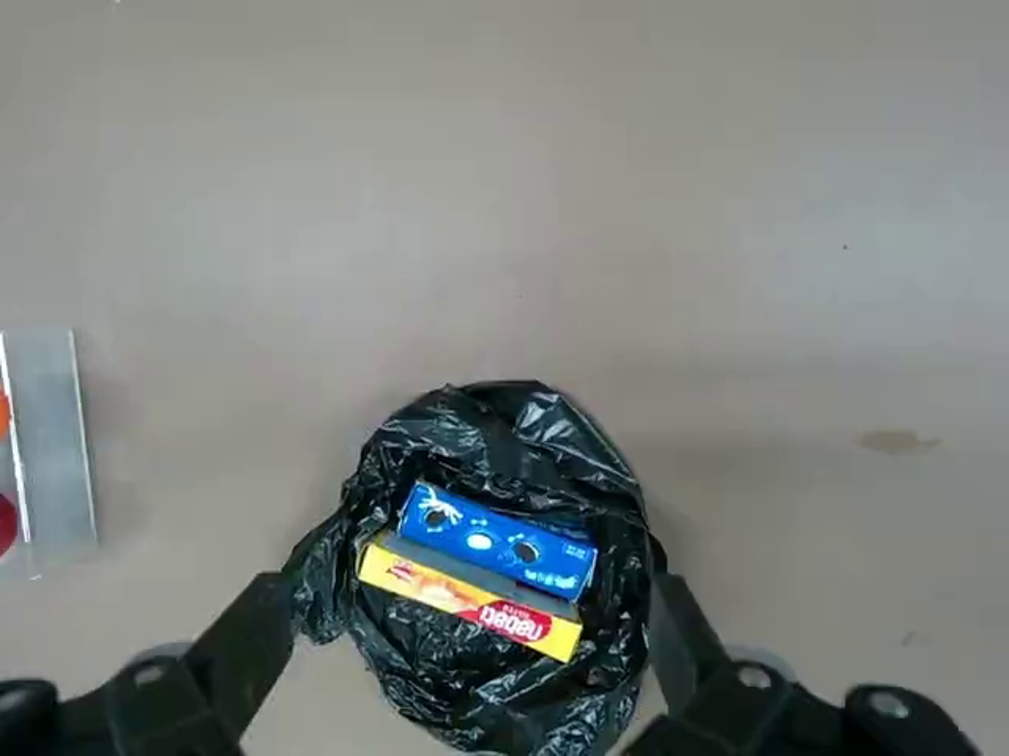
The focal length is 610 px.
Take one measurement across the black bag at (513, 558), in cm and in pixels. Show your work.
Physical size ≈ 34.9 cm
Edges: (407, 715), (601, 430)
Size in the image = √((601 − 407)² + (715 − 430)²) = 345 px
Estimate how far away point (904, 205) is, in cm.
55.3
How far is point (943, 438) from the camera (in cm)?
58.1
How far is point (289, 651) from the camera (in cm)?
14.3
